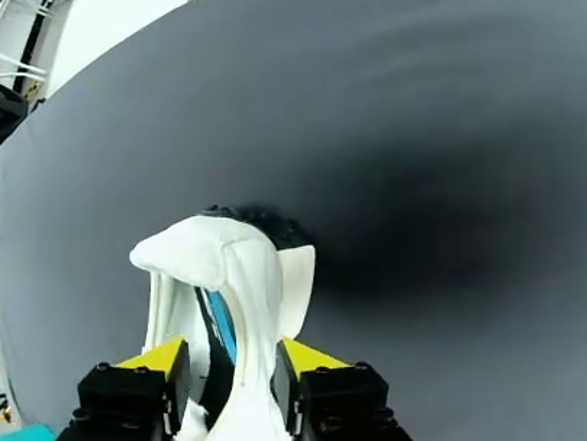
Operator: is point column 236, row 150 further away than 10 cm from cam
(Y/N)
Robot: Y
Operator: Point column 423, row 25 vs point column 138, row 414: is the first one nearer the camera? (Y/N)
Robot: N
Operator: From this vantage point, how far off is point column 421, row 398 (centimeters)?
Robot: From the viewpoint of this photo, point column 421, row 398 is 19.2 cm away.
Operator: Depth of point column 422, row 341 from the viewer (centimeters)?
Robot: The range from the camera to point column 422, row 341 is 19.7 cm.
